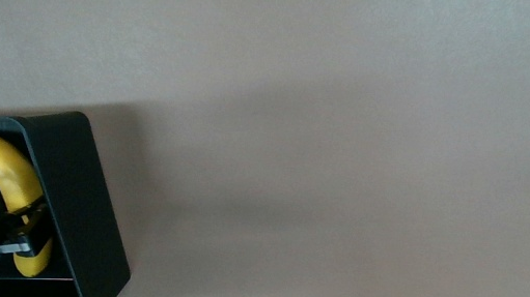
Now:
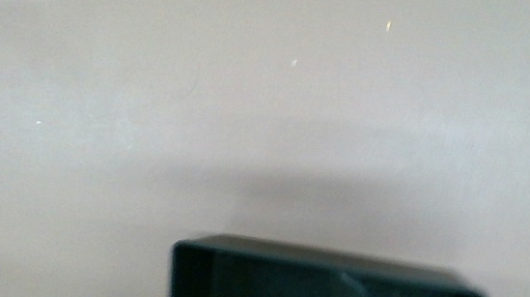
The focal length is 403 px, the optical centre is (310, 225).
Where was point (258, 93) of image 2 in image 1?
out of view
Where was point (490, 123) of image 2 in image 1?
out of view
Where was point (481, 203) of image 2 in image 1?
out of view
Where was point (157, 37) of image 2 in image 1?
out of view
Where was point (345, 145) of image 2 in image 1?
out of view
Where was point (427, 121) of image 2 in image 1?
out of view
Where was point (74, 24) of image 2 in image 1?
out of view
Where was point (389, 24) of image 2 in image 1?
out of view
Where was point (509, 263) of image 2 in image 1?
out of view
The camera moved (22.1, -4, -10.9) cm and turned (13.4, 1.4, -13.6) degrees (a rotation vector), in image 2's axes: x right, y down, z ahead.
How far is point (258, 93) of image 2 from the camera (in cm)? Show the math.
In image 1: out of view, so can't triangulate
Depth ≈ 48.4 cm
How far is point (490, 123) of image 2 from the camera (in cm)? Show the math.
In image 1: out of view, so can't triangulate
Depth ≈ 44.3 cm
